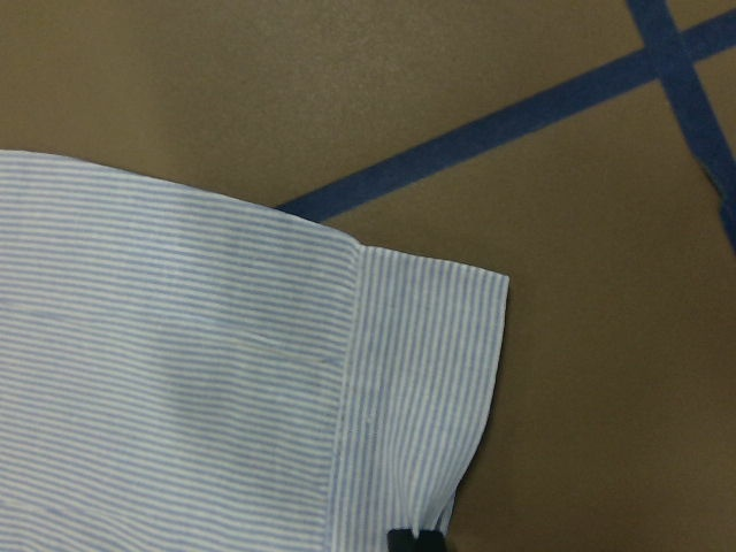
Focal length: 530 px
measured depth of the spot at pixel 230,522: 6.5 inches
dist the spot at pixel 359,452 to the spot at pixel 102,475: 3.4 inches
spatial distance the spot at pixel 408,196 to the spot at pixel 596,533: 4.5 inches
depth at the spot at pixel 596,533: 6.1 inches
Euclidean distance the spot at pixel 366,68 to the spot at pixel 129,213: 3.6 inches
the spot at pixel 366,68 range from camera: 6.5 inches
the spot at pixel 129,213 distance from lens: 6.9 inches
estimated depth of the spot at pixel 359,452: 6.4 inches
